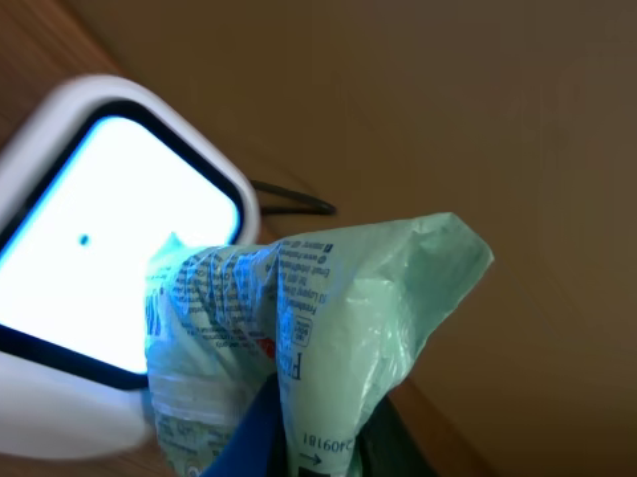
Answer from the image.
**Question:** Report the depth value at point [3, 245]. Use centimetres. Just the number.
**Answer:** 11.9

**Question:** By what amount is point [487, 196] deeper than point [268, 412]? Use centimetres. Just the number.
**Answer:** 18.3

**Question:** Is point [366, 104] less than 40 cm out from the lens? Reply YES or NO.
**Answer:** YES

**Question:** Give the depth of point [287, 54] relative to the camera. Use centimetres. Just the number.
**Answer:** 22.0

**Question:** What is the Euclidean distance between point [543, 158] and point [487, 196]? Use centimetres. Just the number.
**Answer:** 3.9

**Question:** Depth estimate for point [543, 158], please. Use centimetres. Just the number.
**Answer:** 22.7

